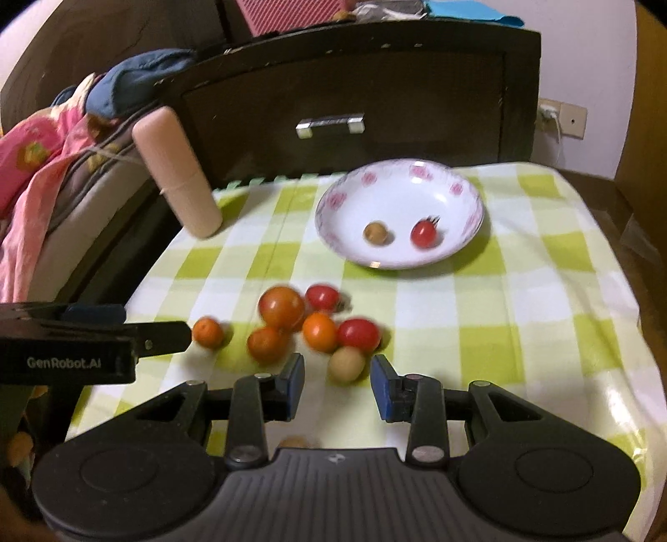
### i need the depth for the spot at pixel (354, 402)
(in centimeters)
23.6

### i need the depth for the spot at pixel (189, 260)
(in centimeters)
38.6

### i need the depth for the spot at pixel (440, 441)
(in centimeters)
6.2

### i need the depth for the spot at pixel (482, 472)
(in centimeters)
4.8

### i need the depth for the spot at pixel (527, 252)
(in centimeters)
28.0

### i need the depth for the spot at pixel (78, 266)
(in centimeters)
30.3

### Depth to the spot at pixel (513, 176), please. (in centimeters)
34.8

### If you measured straight from the spot at pixel (189, 260) to the spot at pixel (513, 176) with a ruler, what would you get? (in centimeters)
45.2

